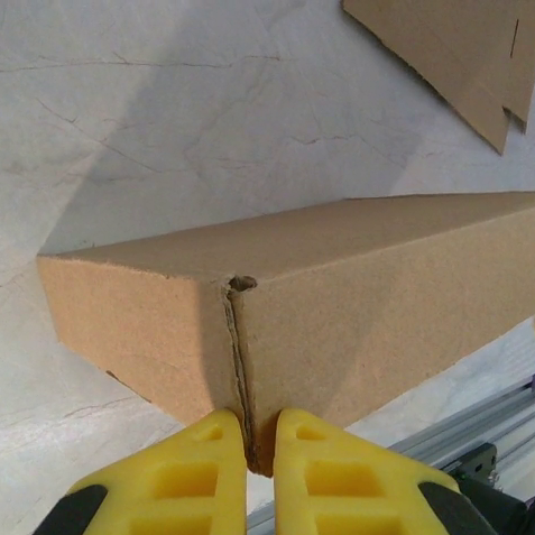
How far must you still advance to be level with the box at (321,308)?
16 mm
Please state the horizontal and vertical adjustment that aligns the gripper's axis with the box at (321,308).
right 14 mm, then up 22 mm
